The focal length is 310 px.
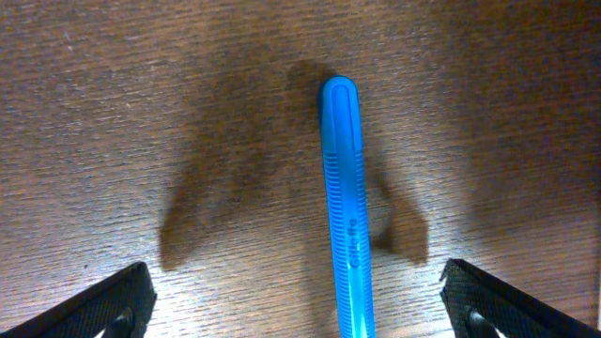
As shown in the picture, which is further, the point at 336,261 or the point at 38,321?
the point at 336,261

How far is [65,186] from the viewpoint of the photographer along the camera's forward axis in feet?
0.313

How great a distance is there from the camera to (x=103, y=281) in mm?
78

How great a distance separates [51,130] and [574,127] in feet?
0.525

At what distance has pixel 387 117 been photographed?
0.301 ft

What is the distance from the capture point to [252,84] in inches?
3.48

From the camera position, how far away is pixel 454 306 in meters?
0.089

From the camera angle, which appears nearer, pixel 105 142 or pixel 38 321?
pixel 38 321

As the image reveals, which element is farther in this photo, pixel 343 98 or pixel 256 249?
pixel 256 249

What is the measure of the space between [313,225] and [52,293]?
0.311 feet

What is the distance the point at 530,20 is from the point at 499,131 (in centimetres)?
3.2

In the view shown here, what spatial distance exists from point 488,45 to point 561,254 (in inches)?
3.07

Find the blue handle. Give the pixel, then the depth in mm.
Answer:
(344, 207), 84 mm

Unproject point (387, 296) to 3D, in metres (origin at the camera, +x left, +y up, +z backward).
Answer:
(-0.031, -0.046, -0.109)

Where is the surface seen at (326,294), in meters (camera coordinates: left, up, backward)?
(-0.009, -0.045, -0.108)

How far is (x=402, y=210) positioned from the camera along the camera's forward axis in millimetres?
100

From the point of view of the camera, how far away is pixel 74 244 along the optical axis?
101 millimetres

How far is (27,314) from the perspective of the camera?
0.354ft
